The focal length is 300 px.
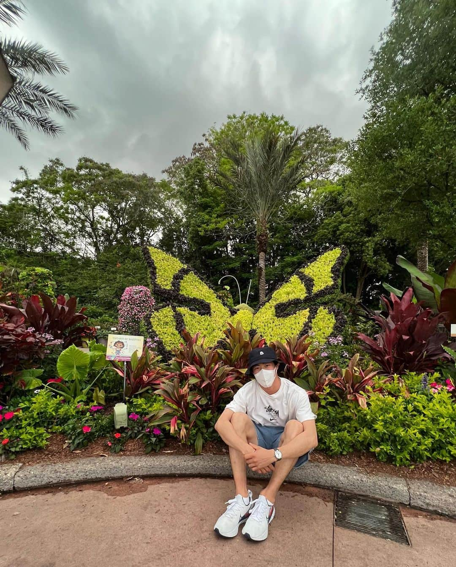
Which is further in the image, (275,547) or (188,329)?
(188,329)

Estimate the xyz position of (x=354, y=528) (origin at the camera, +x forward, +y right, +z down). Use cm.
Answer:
(185, 76, 148)

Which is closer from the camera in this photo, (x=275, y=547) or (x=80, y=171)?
(x=275, y=547)

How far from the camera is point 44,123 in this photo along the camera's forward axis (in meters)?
12.2

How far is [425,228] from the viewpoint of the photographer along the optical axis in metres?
8.65

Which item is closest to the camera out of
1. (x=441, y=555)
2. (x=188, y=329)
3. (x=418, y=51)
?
(x=441, y=555)

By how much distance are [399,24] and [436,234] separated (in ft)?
19.7

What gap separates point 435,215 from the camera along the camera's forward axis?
24.3 ft

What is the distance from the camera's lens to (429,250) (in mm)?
12508

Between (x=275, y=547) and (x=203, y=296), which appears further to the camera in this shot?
(x=203, y=296)

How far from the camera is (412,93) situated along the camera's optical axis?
8266 millimetres

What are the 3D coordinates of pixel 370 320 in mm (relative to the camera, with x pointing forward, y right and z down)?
(5633, 2628, 679)

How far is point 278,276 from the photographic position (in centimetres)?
1688

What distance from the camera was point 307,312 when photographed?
5.06 meters

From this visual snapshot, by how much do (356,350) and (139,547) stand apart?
375cm

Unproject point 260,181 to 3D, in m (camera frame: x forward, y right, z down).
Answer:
(11.34, 1.20, -3.79)

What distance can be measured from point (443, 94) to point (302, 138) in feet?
31.5

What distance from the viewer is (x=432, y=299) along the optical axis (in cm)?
448

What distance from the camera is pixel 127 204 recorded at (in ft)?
60.7

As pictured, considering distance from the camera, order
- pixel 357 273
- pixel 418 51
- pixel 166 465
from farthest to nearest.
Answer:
1. pixel 357 273
2. pixel 418 51
3. pixel 166 465

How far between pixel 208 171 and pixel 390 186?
35.1 ft

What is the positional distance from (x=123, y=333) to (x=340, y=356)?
4663 millimetres

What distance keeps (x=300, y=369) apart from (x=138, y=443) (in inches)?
63.3
